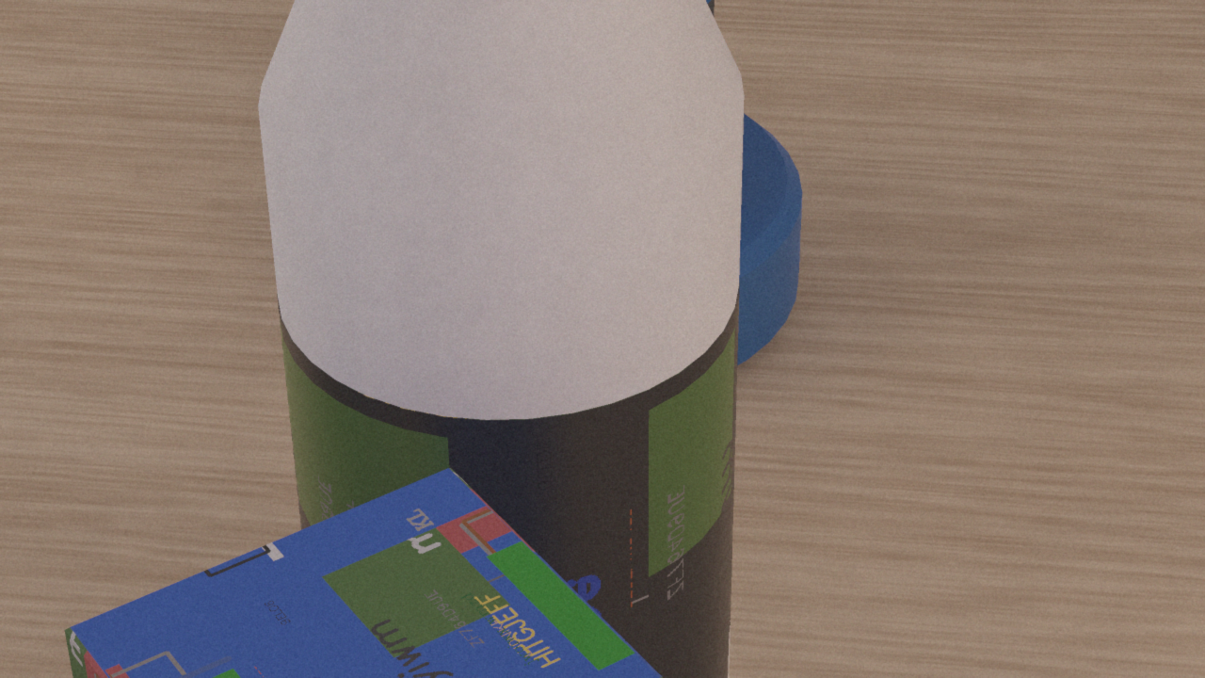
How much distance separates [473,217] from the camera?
0.367 meters

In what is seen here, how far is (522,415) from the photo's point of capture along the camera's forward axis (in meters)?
0.388

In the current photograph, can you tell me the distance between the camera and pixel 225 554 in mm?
593

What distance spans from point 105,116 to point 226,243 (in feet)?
0.268

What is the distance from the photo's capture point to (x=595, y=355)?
15.16 inches

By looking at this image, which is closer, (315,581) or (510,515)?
(315,581)

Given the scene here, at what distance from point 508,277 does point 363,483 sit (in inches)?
2.04

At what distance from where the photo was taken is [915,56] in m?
0.780

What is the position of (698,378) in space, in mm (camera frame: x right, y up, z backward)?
(15, -6, -403)

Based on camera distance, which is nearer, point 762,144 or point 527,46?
point 527,46

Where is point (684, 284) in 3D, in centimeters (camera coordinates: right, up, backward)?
(1.3, 0.8, -38.9)

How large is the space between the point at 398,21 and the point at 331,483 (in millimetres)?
86

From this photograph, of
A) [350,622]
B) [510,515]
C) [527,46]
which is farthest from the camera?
[510,515]

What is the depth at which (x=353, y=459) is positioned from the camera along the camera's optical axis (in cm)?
40.4

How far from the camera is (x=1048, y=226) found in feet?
2.303

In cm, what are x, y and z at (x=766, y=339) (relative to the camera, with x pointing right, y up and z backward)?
(4.2, 0.0, -65.1)

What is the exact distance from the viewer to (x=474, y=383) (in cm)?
38.5

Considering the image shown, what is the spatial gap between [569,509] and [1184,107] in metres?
0.406

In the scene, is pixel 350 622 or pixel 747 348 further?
pixel 747 348

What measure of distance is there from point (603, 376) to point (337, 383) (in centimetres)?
4.3

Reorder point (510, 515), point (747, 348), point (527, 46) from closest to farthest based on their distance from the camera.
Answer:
1. point (527, 46)
2. point (510, 515)
3. point (747, 348)

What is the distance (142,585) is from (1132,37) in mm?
370

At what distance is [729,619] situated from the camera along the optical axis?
45.6cm
